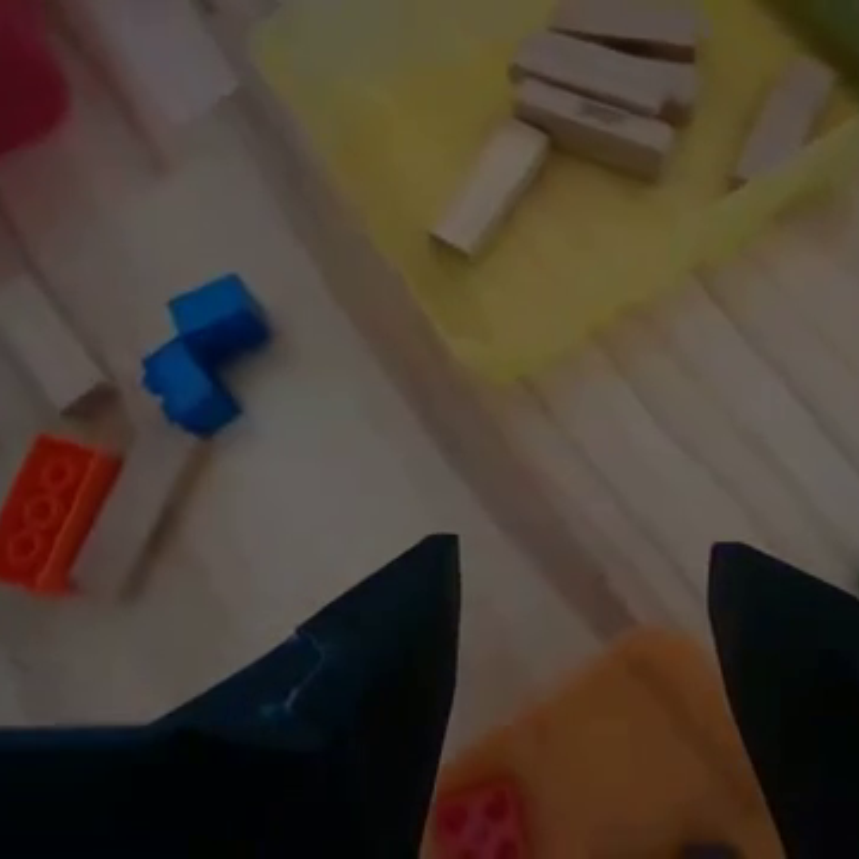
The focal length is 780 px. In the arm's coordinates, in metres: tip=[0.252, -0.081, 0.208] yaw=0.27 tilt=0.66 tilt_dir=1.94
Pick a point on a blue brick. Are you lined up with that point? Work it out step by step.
Blue brick: pixel (218, 313)
Spot straight below the gripper: (586, 632)
Offset right in the picture ≈ -0.156 m
Offset up in the picture ≈ 0.131 m
Picture right, in the arm's axes = (cos(yaw), sin(yaw)) = (cos(0.27), sin(0.27)) = (0.964, 0.267)
Picture up, in the arm's axes = (-sin(yaw), cos(yaw)) = (-0.267, 0.964)
Move = offset right * picture right + offset up * picture up = -0.156 * (0.964, 0.267) + 0.131 * (-0.267, 0.964) = (-0.185, 0.085) m
Goal = tip + move = (0.252, -0.081) + (-0.185, 0.085) = (0.067, 0.004) m
Length of the move = sqrt((-0.185)^2 + 0.085^2) = 0.204 m
Lined up (within 0.02 m)? 0.204 >= 0.02, so no
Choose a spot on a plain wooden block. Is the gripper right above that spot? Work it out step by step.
Plain wooden block: pixel (509, 158)
Spot straight below the gripper: (586, 632)
Offset right in the picture ≈ -0.031 m
Offset up in the picture ≈ 0.216 m
Picture right, in the arm's axes = (cos(yaw), sin(yaw)) = (cos(0.27), sin(0.27)) = (0.964, 0.267)
Picture up, in the arm's axes = (-sin(yaw), cos(yaw)) = (-0.267, 0.964)
Move = offset right * picture right + offset up * picture up = -0.031 * (0.964, 0.267) + 0.216 * (-0.267, 0.964) = (-0.088, 0.200) m
Goal = tip + move = (0.252, -0.081) + (-0.088, 0.200) = (0.164, 0.119) m
Length of the move = sqrt((-0.088)^2 + 0.200^2) = 0.219 m
Lined up (within 0.02 m)? 0.219 >= 0.02, so no
